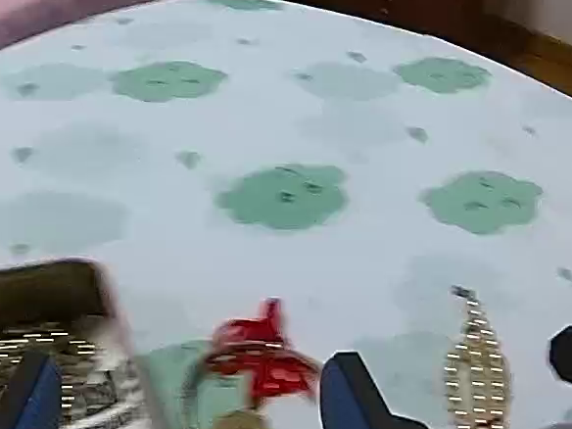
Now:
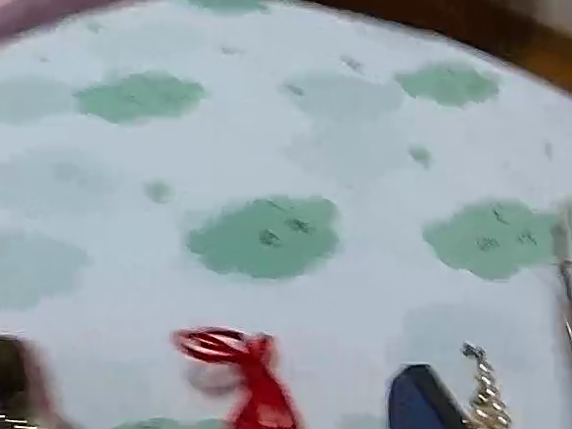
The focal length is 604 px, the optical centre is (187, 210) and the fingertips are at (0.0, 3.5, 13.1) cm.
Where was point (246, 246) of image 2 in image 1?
[267, 203]
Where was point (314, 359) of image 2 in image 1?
[329, 295]
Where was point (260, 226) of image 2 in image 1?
[278, 188]
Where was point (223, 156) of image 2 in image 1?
[244, 130]
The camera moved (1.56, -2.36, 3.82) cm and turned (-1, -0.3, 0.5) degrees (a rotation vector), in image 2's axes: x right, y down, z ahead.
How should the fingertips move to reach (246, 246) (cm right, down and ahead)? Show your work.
Same point in image 1: (267, 203)
Lens distortion: small
With the camera's turn undone = (267, 203) rotated by (1, 0.3, -0.5) degrees = (270, 192)
Disparity in y = 192 - 246 = -54 px
Pixels from centre = 192 - 210 = -18 px
Depth = (focal length * move down - pixels from centre * move ahead) / disparity = (604 * (-2.36) - (-18) * 3.82) / (-54) = (-1425.44 - (-68.76)) / (-54) = -1356.68 / (-54) = 25.1 cm
Right of the camera = (x - centre x) * depth / focal length = (246 - 187) * 25.1 / 604 = 2.5 cm
Down from the camera = (y - centre y) * depth / focal length = (246 - 210) * 25.1 / 604 = 1.5 cm
Offset = (right, down, depth) - fingertips = (2.5, 1.5, 25.1) - (0.0, 3.5, 13.1) = (2.5, -2.0, 12.0) cm
Between the fingers? no
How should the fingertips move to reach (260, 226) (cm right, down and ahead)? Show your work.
Same point in image 1: (278, 188)
Lens distortion: small
With the camera's turn undone = (278, 188) rotated by (1, 0.3, -0.5) degrees = (281, 177)
Disparity in y = 177 - 226 = -49 px
Pixels from centre = 177 - 210 = -33 px
Depth = (focal length * move down - pixels from centre * move ahead) / disparity = (604 * (-2.36) - (-33) * 3.82) / (-49) = (-1425.44 - (-126.06)) / (-49) = -1299.38 / (-49) = 26.5 cm
Right of the camera = (x - centre x) * depth / focal length = (260 - 187) * 26.5 / 604 = 3.2 cm
Down from the camera = (y - centre y) * depth / focal length = (226 - 210) * 26.5 / 604 = 0.7 cm
Offset = (right, down, depth) - fingertips = (3.2, 0.7, 26.5) - (0.0, 3.5, 13.1) = (3.2, -2.8, 13.4) cm
Between the fingers? no
